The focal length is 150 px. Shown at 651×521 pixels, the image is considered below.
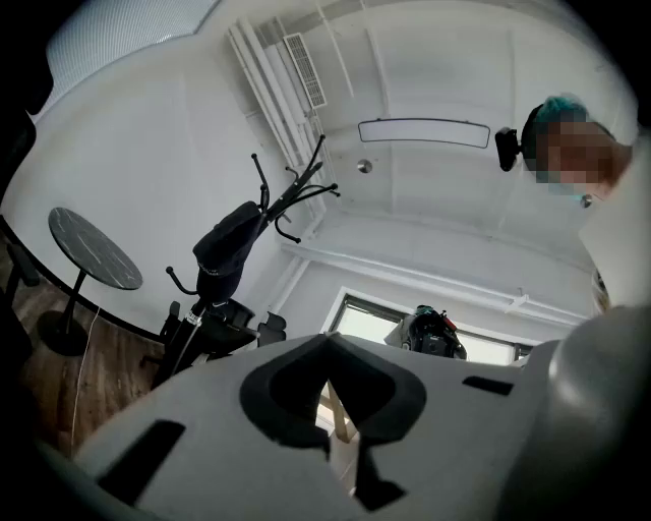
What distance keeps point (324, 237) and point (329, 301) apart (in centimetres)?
104.6

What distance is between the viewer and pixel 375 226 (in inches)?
94.60

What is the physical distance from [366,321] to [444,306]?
1023mm

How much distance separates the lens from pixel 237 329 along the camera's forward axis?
0.864 metres

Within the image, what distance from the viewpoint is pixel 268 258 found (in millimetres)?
2248

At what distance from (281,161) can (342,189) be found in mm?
1138

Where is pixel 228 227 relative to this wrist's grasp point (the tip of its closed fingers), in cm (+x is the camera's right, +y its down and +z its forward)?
(-22.1, -12.3, 18.9)

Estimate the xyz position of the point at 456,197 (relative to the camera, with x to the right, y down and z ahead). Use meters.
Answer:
(1.791, -0.849, 1.660)

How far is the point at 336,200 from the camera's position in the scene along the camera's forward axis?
2772 millimetres

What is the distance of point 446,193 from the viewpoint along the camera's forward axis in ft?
5.603

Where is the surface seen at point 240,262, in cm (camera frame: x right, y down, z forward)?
(-20.8, 0.6, 34.6)

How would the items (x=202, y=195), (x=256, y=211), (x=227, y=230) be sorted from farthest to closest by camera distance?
(x=202, y=195)
(x=256, y=211)
(x=227, y=230)

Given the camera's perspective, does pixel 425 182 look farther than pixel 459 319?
Yes

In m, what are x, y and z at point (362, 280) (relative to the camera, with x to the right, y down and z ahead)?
(0.509, 0.293, 2.100)

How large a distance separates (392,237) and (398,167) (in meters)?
1.009

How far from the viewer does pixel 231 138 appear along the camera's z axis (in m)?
1.316

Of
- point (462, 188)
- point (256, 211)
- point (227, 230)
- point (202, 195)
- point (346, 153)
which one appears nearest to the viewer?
point (227, 230)

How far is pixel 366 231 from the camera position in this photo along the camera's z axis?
238.7 centimetres

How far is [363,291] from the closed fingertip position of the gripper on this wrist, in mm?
1999

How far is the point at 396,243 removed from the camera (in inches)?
83.30

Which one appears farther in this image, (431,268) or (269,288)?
(269,288)

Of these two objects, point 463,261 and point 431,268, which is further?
point 463,261

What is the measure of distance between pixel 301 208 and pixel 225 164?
1.416 m

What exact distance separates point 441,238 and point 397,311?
1259mm

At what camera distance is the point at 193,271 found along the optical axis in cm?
134.3

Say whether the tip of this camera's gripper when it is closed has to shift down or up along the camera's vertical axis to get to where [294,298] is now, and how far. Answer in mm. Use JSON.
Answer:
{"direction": "down", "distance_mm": 509}

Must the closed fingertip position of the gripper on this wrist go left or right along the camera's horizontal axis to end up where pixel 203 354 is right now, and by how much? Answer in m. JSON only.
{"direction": "left", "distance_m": 0.871}
